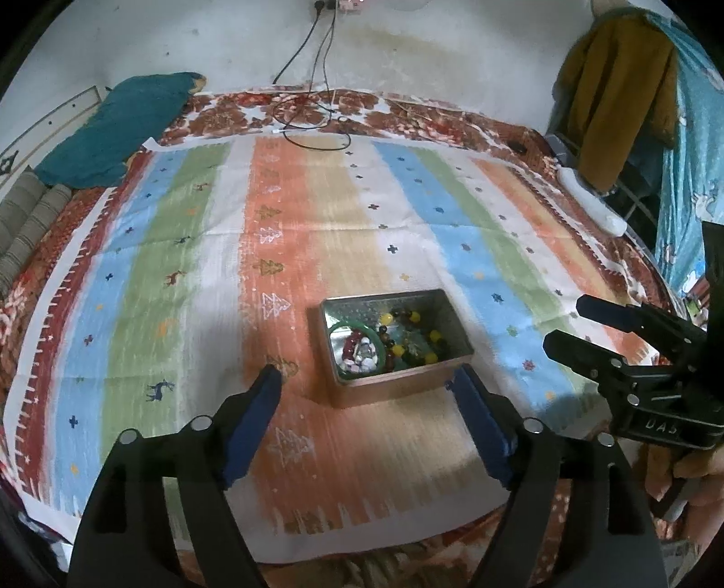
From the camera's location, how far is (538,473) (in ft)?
0.167

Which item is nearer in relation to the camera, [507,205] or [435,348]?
[435,348]

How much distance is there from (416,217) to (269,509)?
49.2cm

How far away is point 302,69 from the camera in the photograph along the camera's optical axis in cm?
76.5

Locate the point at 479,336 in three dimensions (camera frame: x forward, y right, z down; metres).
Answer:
(0.350, 0.158, 0.057)

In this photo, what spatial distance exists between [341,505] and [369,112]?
103.2 centimetres

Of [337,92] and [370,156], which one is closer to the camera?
[370,156]

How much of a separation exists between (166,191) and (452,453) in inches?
25.31

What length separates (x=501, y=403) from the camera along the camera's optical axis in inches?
3.28

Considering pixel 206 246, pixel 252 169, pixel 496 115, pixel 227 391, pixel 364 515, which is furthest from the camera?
pixel 496 115

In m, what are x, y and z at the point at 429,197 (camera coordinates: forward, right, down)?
(0.559, 0.143, -0.206)

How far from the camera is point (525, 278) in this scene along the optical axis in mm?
458

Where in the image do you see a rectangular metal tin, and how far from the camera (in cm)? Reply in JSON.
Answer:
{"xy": [446, 376], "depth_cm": 27.1}

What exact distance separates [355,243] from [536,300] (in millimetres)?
330

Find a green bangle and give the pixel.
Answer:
[382,355]

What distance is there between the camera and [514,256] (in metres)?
0.493

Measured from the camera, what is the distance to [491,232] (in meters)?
0.525

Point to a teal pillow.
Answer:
(122, 126)

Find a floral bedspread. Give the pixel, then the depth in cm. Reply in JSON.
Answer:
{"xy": [408, 121], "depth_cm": 84.7}

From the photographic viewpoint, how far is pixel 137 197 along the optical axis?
41.3cm

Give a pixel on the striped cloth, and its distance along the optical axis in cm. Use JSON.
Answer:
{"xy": [362, 235], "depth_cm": 44.1}

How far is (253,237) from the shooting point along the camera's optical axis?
391 millimetres
